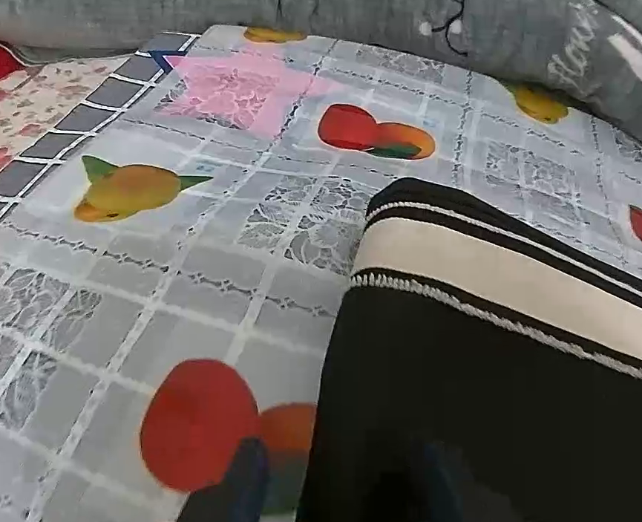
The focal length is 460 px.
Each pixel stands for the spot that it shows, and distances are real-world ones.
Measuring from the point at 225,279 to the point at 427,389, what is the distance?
0.331 feet

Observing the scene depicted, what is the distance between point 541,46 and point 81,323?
394 millimetres

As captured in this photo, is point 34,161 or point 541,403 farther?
point 34,161

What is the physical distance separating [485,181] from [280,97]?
161 mm

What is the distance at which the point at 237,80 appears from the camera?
0.336 m

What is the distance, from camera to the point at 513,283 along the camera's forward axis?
169 millimetres

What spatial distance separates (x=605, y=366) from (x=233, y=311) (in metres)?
0.154

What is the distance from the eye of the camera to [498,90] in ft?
1.190

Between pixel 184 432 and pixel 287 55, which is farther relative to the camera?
pixel 287 55

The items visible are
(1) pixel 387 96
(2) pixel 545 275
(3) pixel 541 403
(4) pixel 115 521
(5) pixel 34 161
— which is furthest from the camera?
(1) pixel 387 96

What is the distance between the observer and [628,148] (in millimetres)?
344

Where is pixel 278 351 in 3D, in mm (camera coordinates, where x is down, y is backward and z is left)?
(34, -171, 16)

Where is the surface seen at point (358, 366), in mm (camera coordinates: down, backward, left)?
(33, -141, -12)

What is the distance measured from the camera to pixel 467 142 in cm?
32.2

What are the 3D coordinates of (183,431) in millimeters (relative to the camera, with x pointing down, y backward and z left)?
(56, -143, 48)

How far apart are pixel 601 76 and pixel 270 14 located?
1.015 ft

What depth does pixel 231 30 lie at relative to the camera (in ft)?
1.238

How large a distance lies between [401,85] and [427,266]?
0.781 feet

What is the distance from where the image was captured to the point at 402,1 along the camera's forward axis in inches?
14.65

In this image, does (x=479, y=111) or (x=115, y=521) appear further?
(x=479, y=111)

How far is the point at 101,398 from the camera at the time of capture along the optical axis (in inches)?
5.82

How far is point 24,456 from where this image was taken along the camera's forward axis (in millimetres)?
125

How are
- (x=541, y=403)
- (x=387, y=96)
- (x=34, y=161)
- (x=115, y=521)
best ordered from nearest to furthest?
(x=115, y=521), (x=541, y=403), (x=34, y=161), (x=387, y=96)
